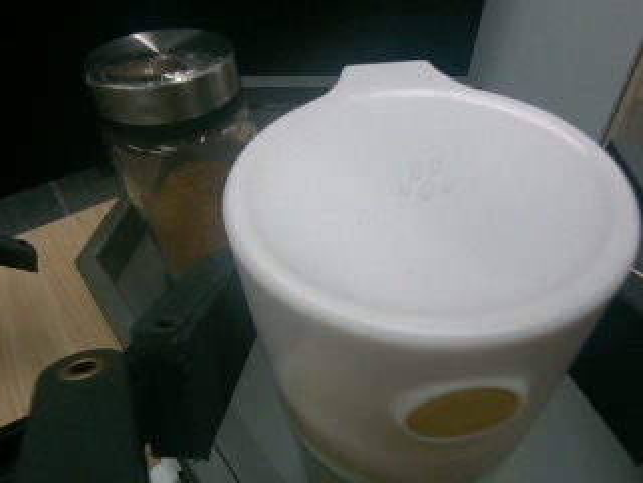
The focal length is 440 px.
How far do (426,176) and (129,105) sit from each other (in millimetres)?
124

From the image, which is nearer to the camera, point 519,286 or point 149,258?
point 519,286

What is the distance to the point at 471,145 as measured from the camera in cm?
8.4

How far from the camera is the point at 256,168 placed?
0.08 m

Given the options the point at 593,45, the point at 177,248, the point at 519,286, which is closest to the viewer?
the point at 519,286

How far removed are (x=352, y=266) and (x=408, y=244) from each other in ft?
0.03

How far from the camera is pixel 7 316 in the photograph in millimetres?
365

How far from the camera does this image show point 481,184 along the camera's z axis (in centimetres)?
7.8

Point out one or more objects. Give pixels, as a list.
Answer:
- white-lidded jar (429,302)

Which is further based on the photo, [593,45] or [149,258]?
[593,45]

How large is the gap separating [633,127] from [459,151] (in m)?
2.07

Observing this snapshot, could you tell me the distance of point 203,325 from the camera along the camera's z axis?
0.07 meters

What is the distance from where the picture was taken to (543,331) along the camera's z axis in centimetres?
5.8

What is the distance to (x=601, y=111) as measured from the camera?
149.0 cm

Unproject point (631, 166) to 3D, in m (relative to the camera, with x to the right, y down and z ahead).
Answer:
(0.148, -0.036, 0.195)

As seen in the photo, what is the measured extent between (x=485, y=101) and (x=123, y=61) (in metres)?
0.14

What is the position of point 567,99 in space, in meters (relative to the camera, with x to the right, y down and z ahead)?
(0.954, -0.550, 1.606)

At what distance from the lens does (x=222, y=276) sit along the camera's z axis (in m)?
0.08
